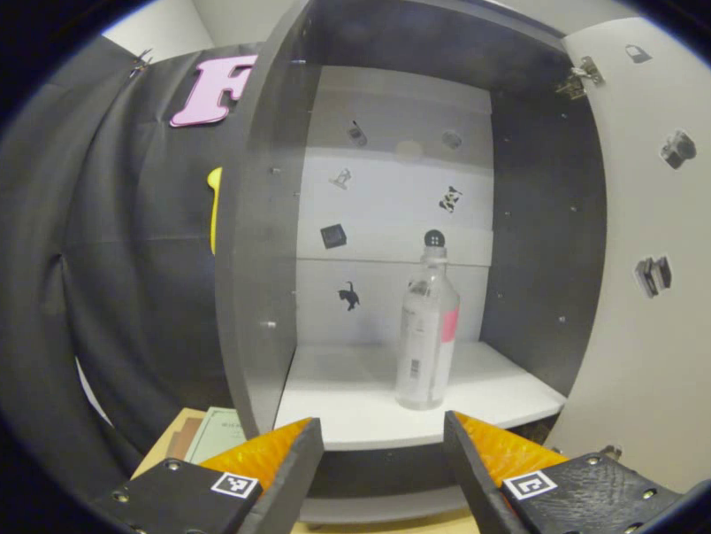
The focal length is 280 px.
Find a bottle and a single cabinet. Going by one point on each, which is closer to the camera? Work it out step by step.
Bottle: at (426, 334), depth ≈ 29.5 cm
Single cabinet: at (261, 248), depth ≈ 23.7 cm
Depths: 23.7 < 29.5
Closer: single cabinet
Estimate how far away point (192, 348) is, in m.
0.601
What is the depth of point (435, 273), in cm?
30.3
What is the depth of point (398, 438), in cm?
25.2
